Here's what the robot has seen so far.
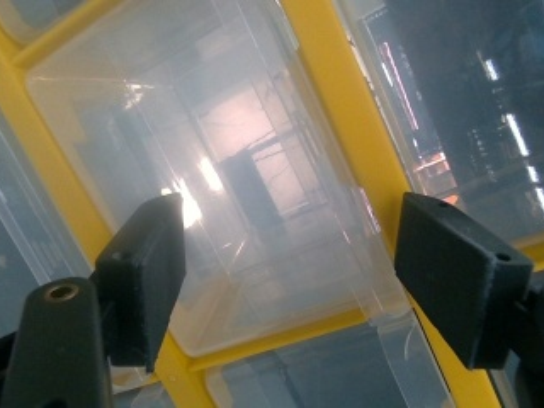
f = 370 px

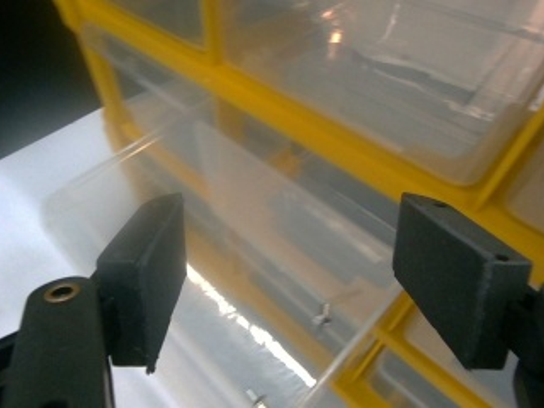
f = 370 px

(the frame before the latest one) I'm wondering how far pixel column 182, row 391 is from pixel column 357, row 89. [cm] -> 12
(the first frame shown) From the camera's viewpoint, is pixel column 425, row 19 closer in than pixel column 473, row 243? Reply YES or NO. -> NO
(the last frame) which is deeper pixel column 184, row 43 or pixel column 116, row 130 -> pixel column 116, row 130
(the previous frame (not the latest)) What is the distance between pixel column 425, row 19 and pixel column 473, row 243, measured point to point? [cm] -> 13
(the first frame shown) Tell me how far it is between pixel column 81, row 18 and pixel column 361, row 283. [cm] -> 12
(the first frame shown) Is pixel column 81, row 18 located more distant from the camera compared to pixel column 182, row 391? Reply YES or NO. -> NO
